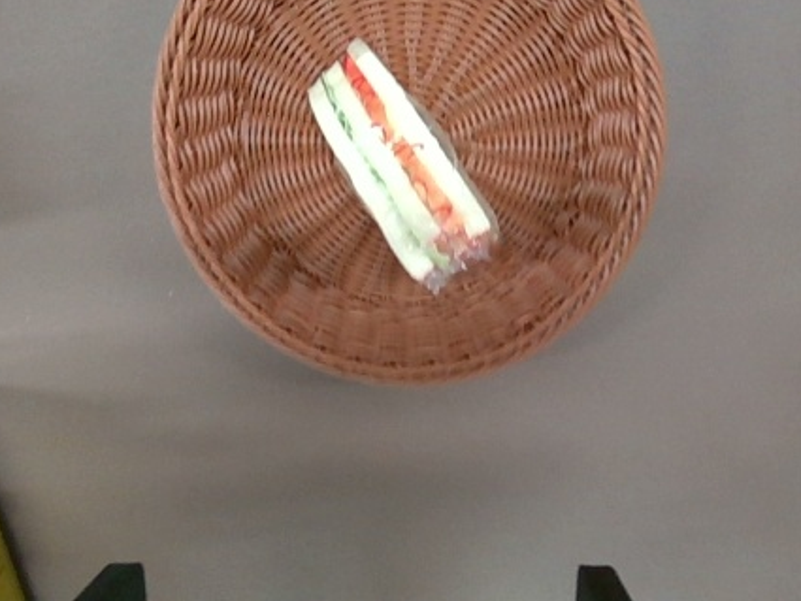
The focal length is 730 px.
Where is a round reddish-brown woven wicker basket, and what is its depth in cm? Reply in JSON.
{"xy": [568, 257], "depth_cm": 46.3}
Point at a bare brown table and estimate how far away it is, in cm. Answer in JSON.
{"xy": [0, 162], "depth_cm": 47.3}
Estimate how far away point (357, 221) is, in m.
0.471
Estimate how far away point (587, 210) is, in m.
0.459
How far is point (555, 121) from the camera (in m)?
0.451
